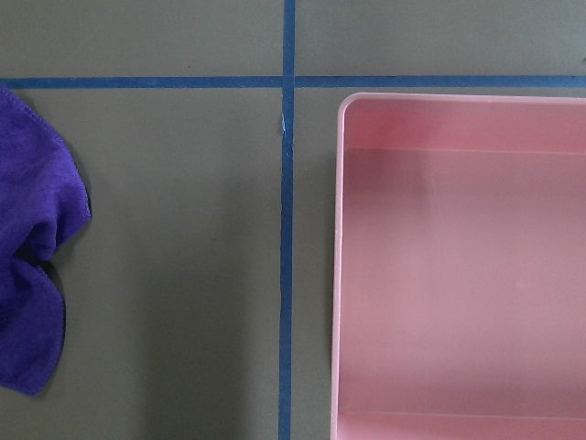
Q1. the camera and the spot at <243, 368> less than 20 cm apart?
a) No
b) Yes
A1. a)

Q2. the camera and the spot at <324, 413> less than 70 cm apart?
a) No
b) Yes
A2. b)

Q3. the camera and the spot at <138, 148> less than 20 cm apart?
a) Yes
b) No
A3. b)

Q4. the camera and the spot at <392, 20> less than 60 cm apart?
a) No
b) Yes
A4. b)

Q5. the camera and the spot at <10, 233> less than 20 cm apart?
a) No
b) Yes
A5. a)

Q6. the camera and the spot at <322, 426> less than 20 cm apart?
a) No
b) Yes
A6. a)

